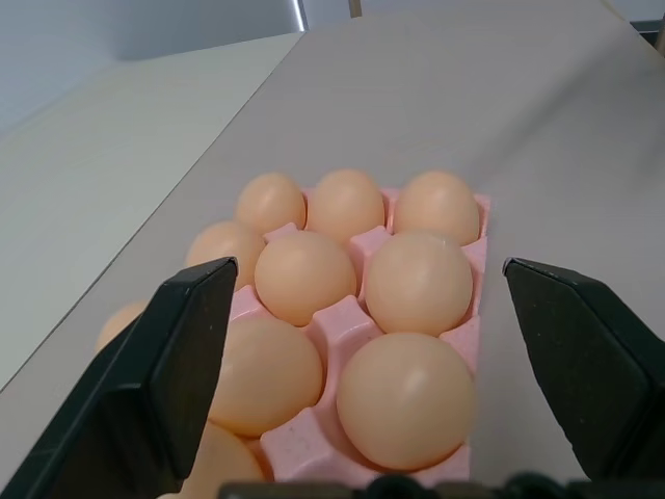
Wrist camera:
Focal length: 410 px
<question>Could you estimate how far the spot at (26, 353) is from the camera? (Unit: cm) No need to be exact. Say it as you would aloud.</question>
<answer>twenty-one centimetres</answer>
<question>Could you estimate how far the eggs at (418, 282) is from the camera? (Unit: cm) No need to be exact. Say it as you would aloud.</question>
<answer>thirteen centimetres</answer>
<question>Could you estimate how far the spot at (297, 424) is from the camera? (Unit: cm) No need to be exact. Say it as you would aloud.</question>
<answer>twelve centimetres</answer>
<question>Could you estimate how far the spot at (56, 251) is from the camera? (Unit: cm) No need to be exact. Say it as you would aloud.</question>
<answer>twenty-nine centimetres</answer>
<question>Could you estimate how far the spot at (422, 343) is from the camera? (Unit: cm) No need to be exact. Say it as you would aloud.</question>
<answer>twelve centimetres</answer>
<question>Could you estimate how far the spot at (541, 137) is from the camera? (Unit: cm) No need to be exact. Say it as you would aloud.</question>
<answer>twenty-six centimetres</answer>
